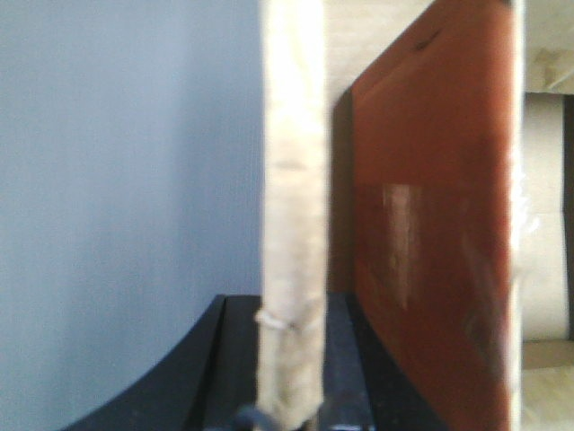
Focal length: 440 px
[request] From the glossy reddish-brown panel near (431,225), how far is the wall near (289,180)?
[reply] About 0.066 m.
[request] From pixel (485,404), how far is pixel (518,128)?
[reply] About 0.066 m.
[request] From pixel (178,189), how far is pixel (66,190)?
[reply] About 0.087 m.
[request] From pixel (76,260), how far is pixel (419,371)?
[reply] About 0.284 m.
[request] The wall near (289,180) is less than 0.15 m from camera, true?
[reply] yes
